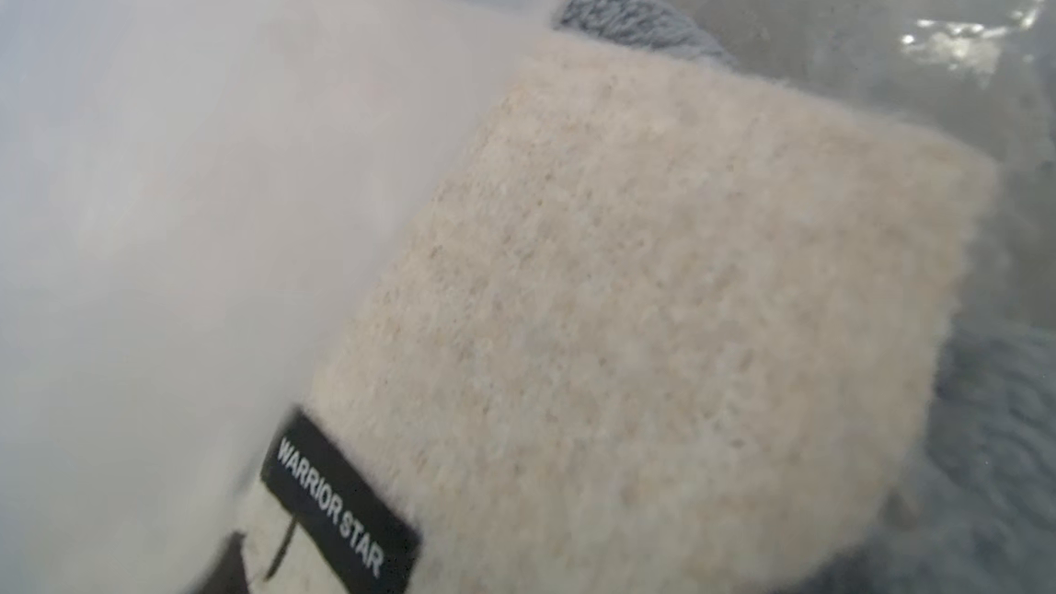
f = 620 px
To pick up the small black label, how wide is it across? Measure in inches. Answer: 0.6in, roughly.
